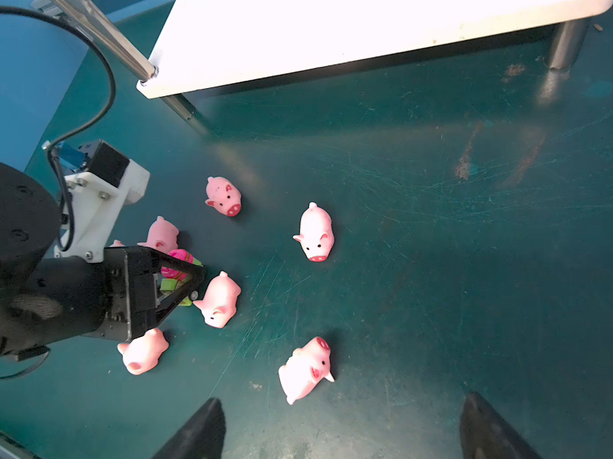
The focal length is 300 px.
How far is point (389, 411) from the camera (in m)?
0.22
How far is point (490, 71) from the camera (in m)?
0.29
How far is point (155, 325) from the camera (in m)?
0.24
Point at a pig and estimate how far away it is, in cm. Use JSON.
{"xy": [316, 239], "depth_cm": 26.5}
